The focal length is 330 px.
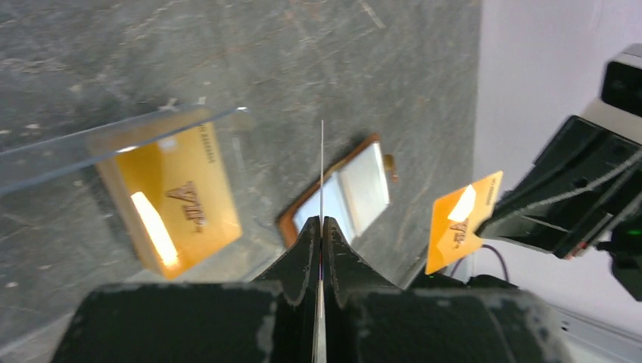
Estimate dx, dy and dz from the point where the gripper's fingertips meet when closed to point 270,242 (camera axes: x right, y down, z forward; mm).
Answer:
(-47, 34, 139)

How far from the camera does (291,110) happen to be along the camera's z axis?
0.276m

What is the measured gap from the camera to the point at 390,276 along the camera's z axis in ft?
1.630

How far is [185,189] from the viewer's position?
18.3cm

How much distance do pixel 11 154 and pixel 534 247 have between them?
34.2cm

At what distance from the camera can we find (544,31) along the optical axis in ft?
1.842

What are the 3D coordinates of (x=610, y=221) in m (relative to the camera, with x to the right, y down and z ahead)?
(0.220, 0.030, 0.251)

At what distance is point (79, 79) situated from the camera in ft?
0.534

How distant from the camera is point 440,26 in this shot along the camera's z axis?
46.8 cm

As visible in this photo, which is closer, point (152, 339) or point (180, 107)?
point (152, 339)

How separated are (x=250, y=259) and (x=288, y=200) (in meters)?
0.060

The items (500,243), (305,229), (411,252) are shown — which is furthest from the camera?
(500,243)

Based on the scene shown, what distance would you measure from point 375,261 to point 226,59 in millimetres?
325

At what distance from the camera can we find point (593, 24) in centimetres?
52.1

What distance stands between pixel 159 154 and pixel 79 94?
0.161 ft

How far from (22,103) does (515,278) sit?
940 millimetres

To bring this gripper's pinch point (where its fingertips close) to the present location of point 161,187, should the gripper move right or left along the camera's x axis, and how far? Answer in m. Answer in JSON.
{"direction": "left", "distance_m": 0.085}

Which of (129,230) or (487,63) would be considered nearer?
(129,230)

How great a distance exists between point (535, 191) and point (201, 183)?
0.239m

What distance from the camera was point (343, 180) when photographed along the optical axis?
336mm

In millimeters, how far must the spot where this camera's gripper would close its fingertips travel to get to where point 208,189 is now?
82

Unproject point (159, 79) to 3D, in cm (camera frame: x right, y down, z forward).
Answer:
(-9.8, -6.1, 19.2)

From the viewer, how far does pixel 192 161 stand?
7.19 inches

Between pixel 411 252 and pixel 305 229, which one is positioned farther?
pixel 411 252

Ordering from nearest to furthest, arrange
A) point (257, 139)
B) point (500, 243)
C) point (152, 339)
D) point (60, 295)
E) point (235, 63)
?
point (152, 339) < point (60, 295) < point (235, 63) < point (257, 139) < point (500, 243)

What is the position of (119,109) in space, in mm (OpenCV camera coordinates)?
(-114, -41, 179)

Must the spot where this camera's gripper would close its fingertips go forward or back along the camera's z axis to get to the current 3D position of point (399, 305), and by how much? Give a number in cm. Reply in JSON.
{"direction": "back", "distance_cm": 11.7}
